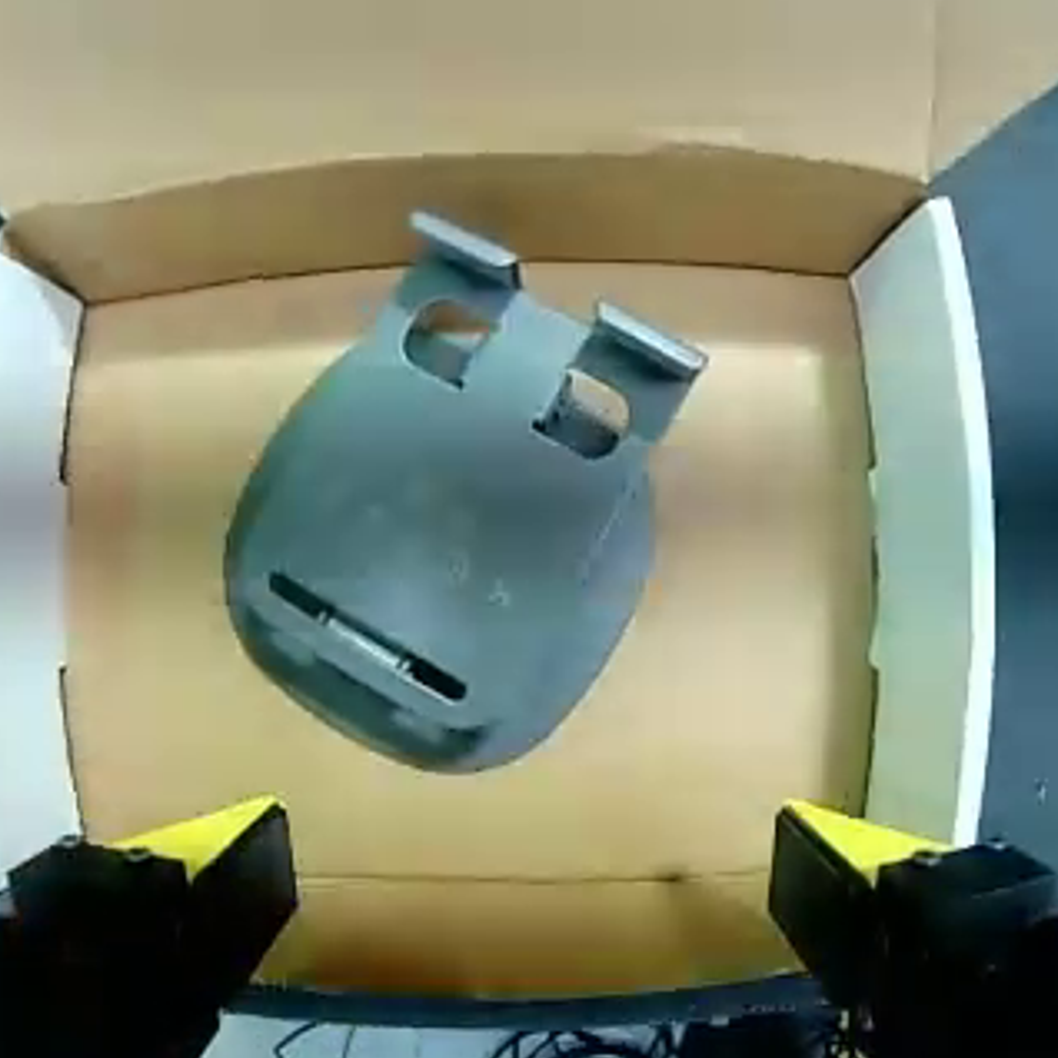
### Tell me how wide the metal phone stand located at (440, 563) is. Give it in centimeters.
Something like 7.6 centimeters.

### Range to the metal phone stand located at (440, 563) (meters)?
0.123 meters.

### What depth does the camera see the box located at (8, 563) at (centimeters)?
Looks like 12.6 centimeters.

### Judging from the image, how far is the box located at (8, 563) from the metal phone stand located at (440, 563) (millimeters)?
Straight line: 102 millimeters.

